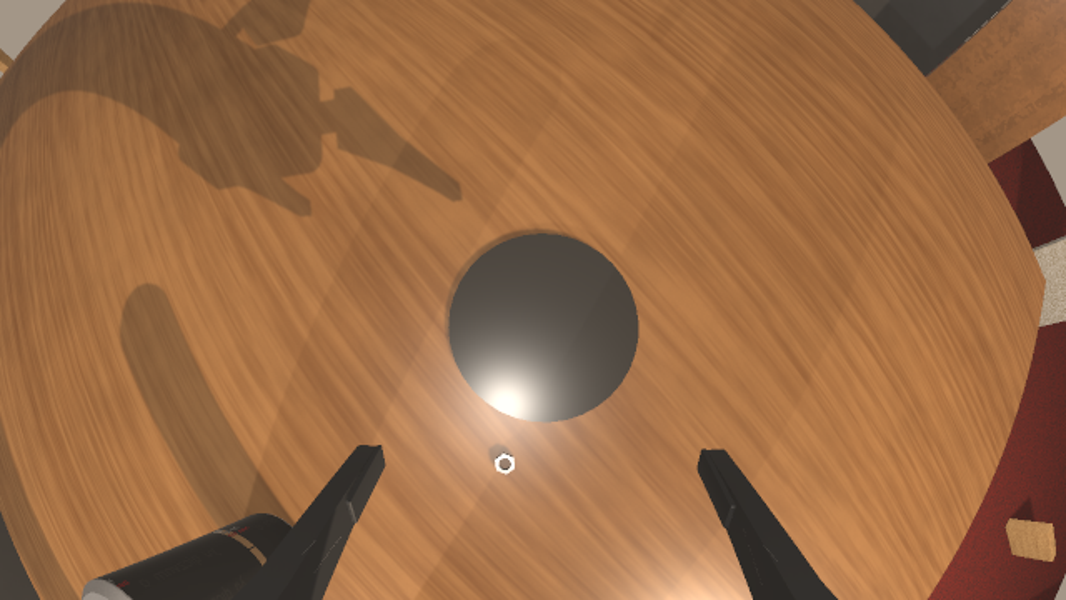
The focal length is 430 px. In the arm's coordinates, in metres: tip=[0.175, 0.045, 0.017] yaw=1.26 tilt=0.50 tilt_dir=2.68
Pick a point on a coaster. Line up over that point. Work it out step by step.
Coaster: at (543, 327)
Spot straight below the gripper: (523, 427)
Gap right in the image ≈ 0.009 m
Gap up in the image ≈ 0.052 m
Image right, in the arm's axes = (cos(yaw), sin(yaw)) = (cos(1.26), sin(1.26)) = (0.306, 0.952)
Image up, in the arm's axes = (-sin(yaw), cos(yaw)) = (-0.952, 0.306)
Move = gap right × image right + gap up × image up = 0.009 × (0.306, 0.952) + 0.052 × (-0.952, 0.306) = (-0.047, 0.024) m
New position = tip + move = (0.175, 0.045) + (-0.047, 0.024) = (0.128, 0.069) m
Distance to move = √((-0.047)² + 0.024²) = 0.053 m
Lined up before the move (within 0.02 m)? 0.053 ≥ 0.02, so no
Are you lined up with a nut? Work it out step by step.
Nut: at (510, 467)
Spot straight below the gripper: (523, 427)
Gap right in the image ≈ -0.007 m
Gap up in the image ≈ -0.021 m
Image right, in the arm's axes = (cos(yaw), sin(yaw)) = (cos(1.26), sin(1.26)) = (0.306, 0.952)
Image up, in the arm's axes = (-sin(yaw), cos(yaw)) = (-0.952, 0.306)
Move = gap right × image right + gap up × image up = -0.007 × (0.306, 0.952) + (-0.021) × (-0.952, 0.306) = (0.018, -0.013) m
New position = tip + move = (0.175, 0.045) + (0.018, -0.013) = (0.193, 0.032) m
Distance to move = √(0.018² + (-0.013)²) = 0.022 m
Lined up (within 0.02 m)? 0.022 ≥ 0.02, so no
